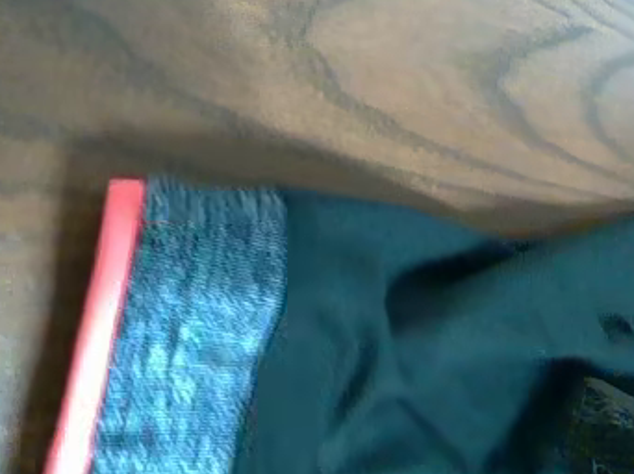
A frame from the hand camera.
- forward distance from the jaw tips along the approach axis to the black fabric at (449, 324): 10.2cm
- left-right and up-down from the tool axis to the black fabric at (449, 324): 6.7cm to the right, then 6.2cm down
